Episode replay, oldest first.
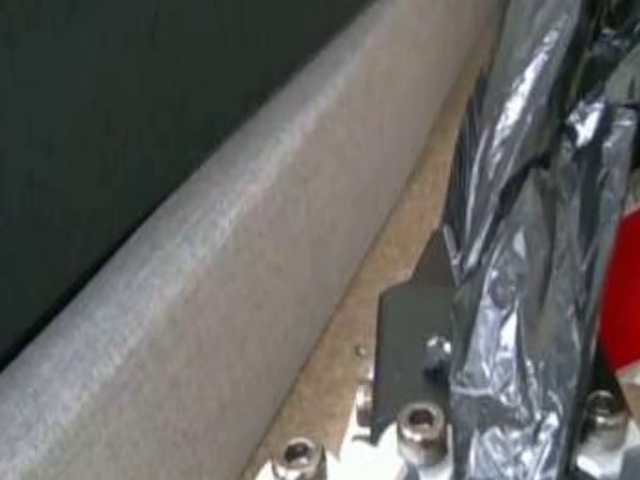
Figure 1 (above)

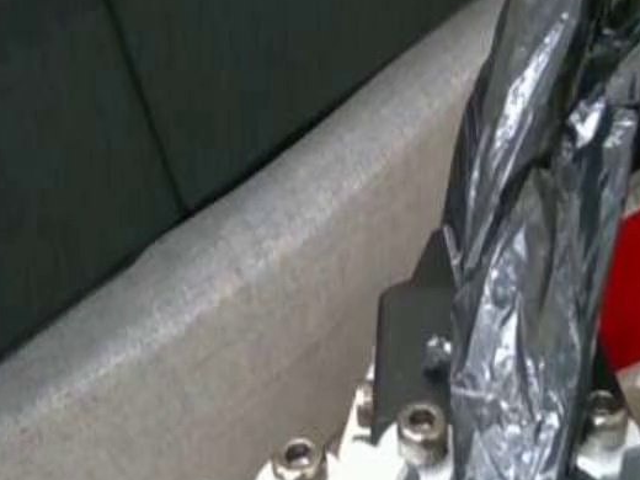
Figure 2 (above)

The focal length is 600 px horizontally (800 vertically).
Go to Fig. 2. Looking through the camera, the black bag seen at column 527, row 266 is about 90 millimeters away.
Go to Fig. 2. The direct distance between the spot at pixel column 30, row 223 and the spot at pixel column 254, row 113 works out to 113 millimeters.
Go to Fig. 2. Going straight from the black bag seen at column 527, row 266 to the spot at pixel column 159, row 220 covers 253 millimeters.
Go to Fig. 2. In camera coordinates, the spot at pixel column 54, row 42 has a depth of 253 millimeters.
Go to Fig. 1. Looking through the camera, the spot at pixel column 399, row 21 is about 493 millimeters away.
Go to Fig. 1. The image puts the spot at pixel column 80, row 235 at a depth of 326 millimeters.
